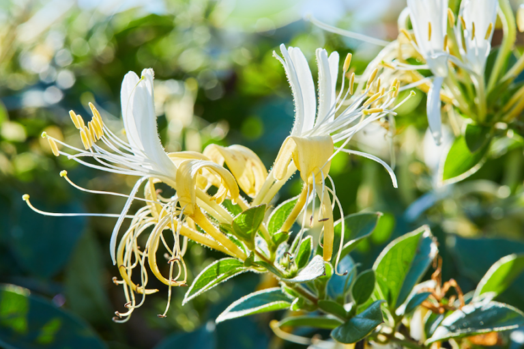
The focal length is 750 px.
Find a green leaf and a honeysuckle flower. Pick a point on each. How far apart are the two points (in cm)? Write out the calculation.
Green leaf: at (403, 266), depth ≈ 15.3 cm
Honeysuckle flower: at (156, 206), depth ≈ 13.7 cm
Offset across the image ≈ 5.0 cm
Depth offset = 15.3 − 13.7 = 1.6 cm
Total distance = √(offset across the image² + depth offset²) = √(5.0² + 1.6²) = 5.2 cm
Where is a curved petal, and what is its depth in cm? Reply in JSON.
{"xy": [144, 121], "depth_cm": 13.0}
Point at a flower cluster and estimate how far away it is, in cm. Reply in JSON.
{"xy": [225, 173], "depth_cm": 13.1}
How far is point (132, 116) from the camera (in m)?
0.131
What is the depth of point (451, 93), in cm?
16.7
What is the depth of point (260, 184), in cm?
14.1
